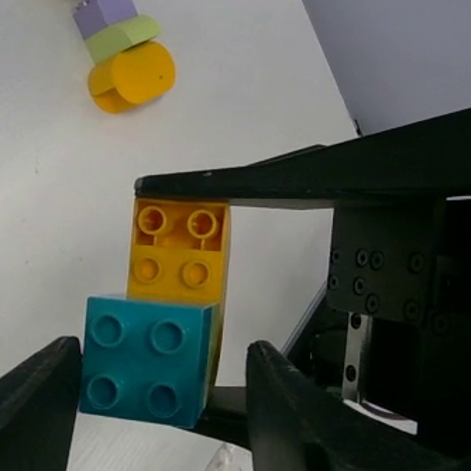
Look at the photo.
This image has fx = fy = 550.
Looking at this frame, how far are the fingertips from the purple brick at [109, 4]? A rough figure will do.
13 in.
